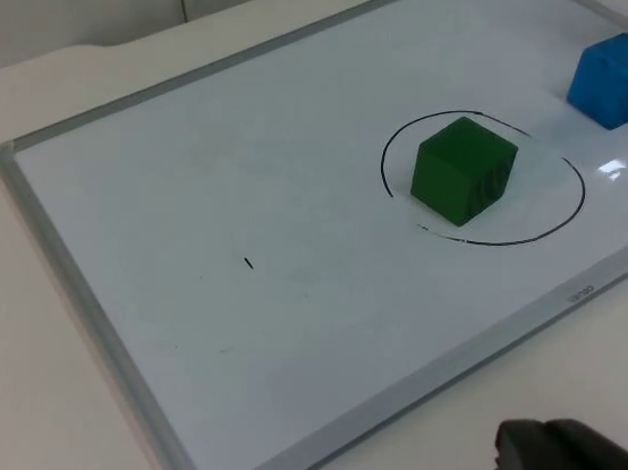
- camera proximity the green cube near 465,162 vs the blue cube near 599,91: green cube
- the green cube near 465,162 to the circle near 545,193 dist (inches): 4
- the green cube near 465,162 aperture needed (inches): 3
